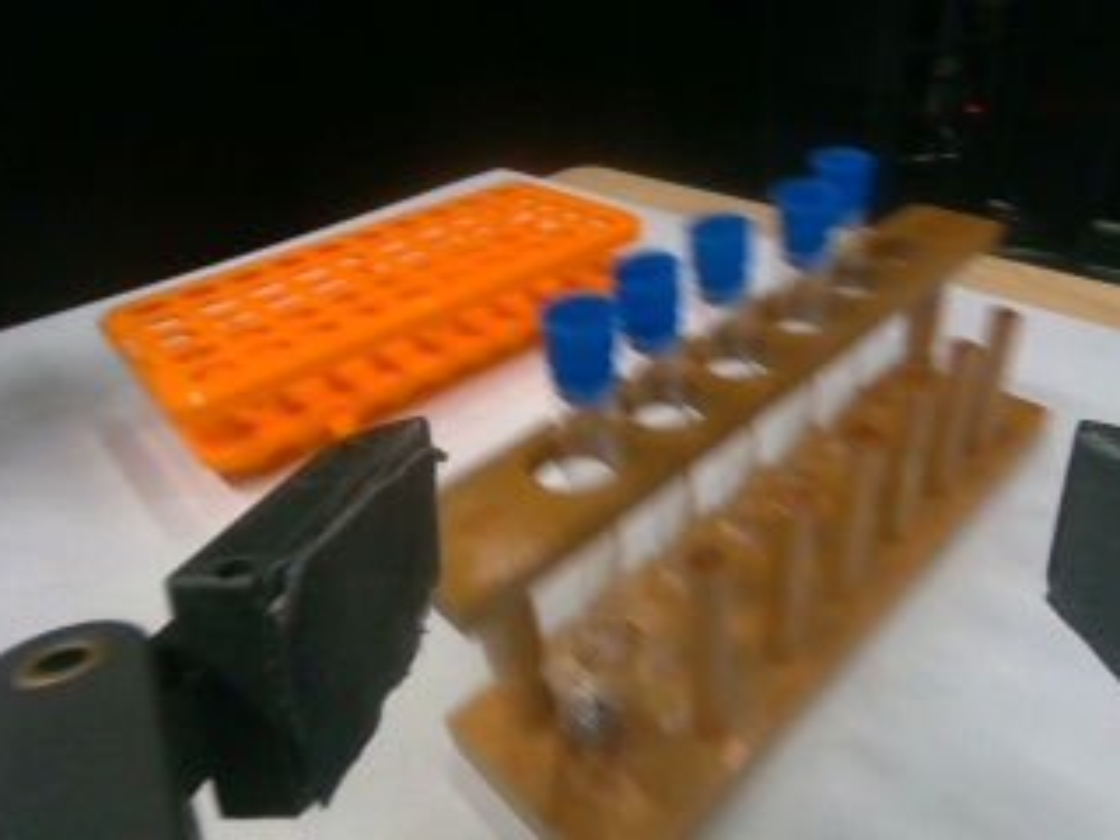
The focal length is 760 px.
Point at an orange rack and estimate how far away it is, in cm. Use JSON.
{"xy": [285, 348], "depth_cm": 31.8}
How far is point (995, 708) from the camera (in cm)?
21.0
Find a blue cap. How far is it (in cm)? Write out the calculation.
Position in the image: (579, 309)
Opposite edges: (577, 295), (577, 404)
Size in the image = 404 - 295 = 109 px
Real size ≈ 2.2 cm
Distance = focal length × real size / size in the image = 760 × 2.2 / 109 = 15.3 cm
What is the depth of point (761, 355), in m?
0.218
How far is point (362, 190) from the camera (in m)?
1.210
